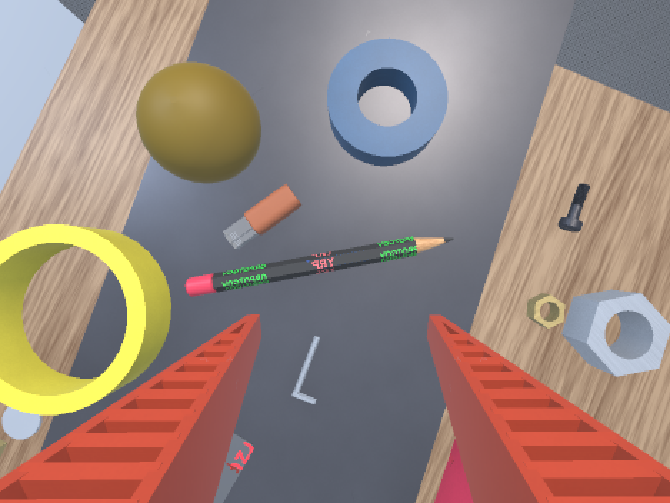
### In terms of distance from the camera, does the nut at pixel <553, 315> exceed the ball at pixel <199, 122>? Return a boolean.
true

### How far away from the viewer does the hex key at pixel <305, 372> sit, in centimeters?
19

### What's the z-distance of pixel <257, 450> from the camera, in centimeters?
19

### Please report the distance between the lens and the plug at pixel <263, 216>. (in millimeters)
183

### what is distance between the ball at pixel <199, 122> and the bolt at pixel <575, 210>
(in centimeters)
20

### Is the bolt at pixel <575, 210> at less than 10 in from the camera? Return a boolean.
true

